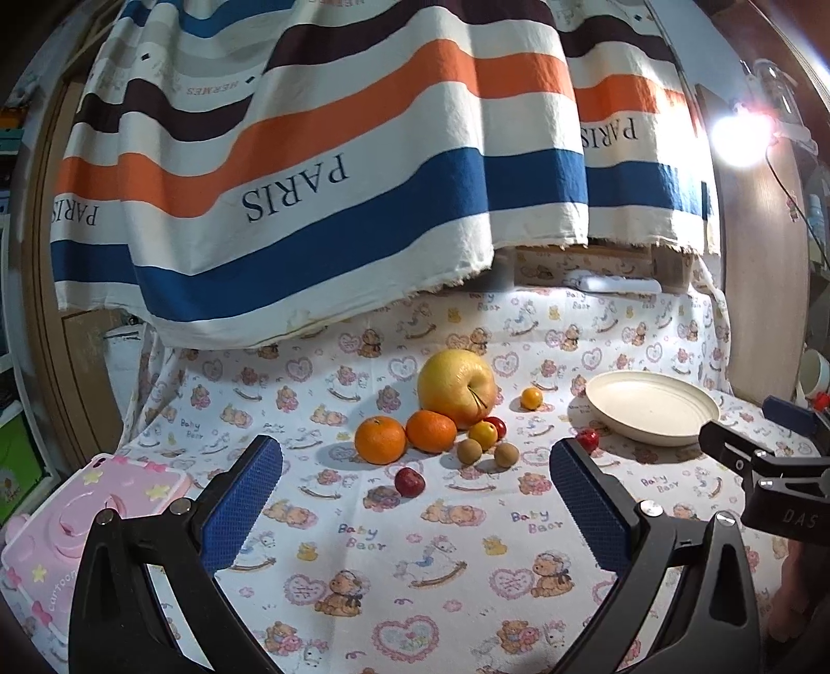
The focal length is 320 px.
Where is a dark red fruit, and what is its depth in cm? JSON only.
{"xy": [589, 438], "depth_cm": 26.8}
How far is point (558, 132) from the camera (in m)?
0.27
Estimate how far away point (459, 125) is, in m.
0.24
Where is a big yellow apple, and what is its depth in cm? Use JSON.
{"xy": [456, 384], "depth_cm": 32.1}
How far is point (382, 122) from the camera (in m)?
0.27
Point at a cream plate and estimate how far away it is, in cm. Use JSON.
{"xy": [652, 408], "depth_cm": 32.4}
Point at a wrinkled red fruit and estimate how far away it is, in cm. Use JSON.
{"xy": [410, 483], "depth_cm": 23.9}
